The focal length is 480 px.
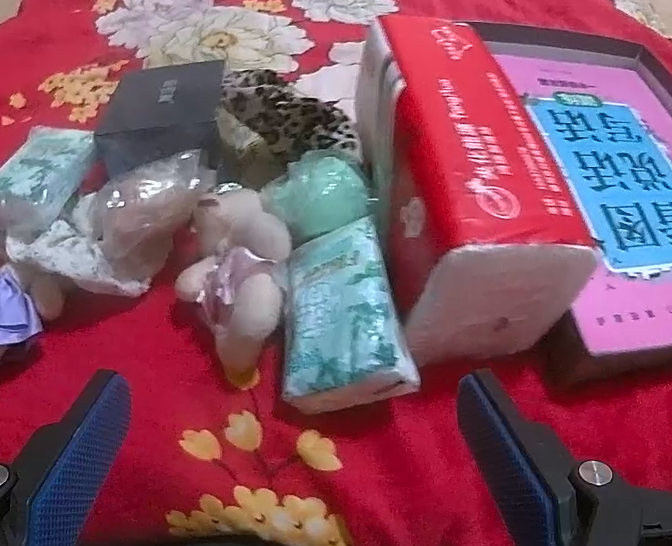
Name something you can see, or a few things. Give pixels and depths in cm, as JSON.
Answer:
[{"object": "mint ball", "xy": [320, 196], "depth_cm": 21.6}, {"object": "open flat box", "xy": [642, 181], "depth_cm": 29.4}, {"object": "leopard-print cloth", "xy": [289, 119], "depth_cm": 24.1}, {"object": "beige plush rabbit", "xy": [235, 274], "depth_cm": 19.8}, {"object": "large red tissue pack", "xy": [456, 189], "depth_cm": 17.2}, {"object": "dark box", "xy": [165, 111], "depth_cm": 24.5}]

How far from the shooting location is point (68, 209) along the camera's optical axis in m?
0.239

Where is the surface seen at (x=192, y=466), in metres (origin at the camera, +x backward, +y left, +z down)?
(-0.187, 0.060, 0.083)

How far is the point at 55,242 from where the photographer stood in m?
0.210

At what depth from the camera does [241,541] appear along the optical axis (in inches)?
7.30

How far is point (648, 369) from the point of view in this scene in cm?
21.3

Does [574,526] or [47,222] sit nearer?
[574,526]

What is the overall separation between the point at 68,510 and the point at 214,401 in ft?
0.425

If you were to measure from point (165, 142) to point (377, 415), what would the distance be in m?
0.178

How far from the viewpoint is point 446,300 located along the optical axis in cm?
17.9

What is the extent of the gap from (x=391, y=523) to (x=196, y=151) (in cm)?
20.0

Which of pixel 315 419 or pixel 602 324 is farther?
pixel 602 324

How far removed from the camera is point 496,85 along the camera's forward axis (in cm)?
21.9

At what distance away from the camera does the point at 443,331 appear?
0.198 metres

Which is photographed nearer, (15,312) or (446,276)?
(446,276)

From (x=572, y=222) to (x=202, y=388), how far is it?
6.74 inches

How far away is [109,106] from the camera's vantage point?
0.823 ft

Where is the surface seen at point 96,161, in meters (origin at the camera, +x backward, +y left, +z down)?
(-0.252, 0.140, -0.064)
